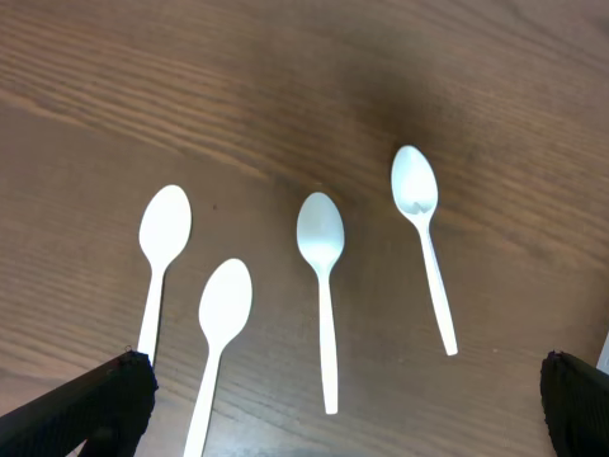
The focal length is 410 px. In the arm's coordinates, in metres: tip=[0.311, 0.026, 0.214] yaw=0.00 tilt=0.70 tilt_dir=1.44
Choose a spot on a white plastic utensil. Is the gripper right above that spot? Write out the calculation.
White plastic utensil: at (414, 188)
Where the gripper would land: (309, 344)
Offset right in the image ≈ 0.081 m
Offset up in the image ≈ 0.122 m
Image right, in the arm's axes = (cos(yaw), sin(yaw)) = (cos(0.00), sin(0.00)) = (1.000, 0.000)
Image up, in the arm's axes = (-sin(yaw), cos(yaw)) = (0.000, 1.000)
Move = offset right · image right + offset up · image up = 0.081 · (1.000, 0.000) + 0.122 · (0.000, 1.000) = (0.081, 0.122) m
New position = tip + move = (0.311, 0.026) + (0.081, 0.122) = (0.392, 0.148) m
Length of the move = √(0.081² + 0.122²) = 0.146 m
Lined up (within 0.02 m)? 0.146 ≥ 0.02, so no
